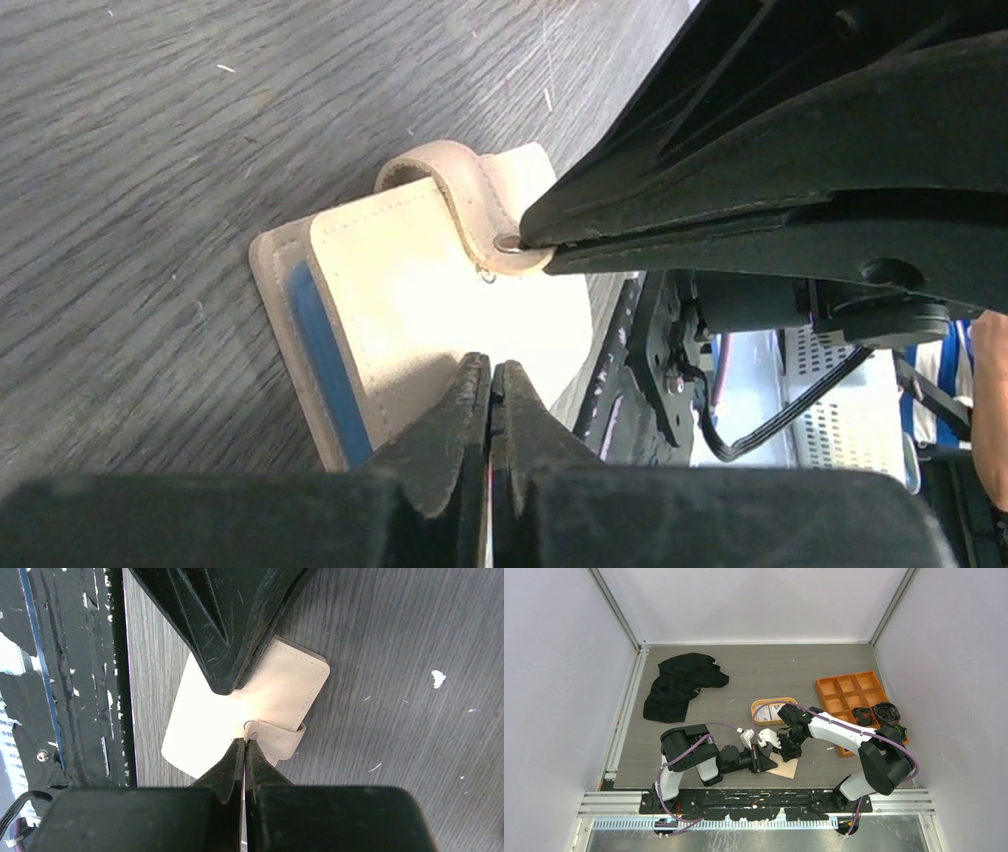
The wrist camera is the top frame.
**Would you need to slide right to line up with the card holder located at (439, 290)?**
no

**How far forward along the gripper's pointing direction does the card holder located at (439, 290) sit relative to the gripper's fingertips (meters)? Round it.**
about 0.01 meters

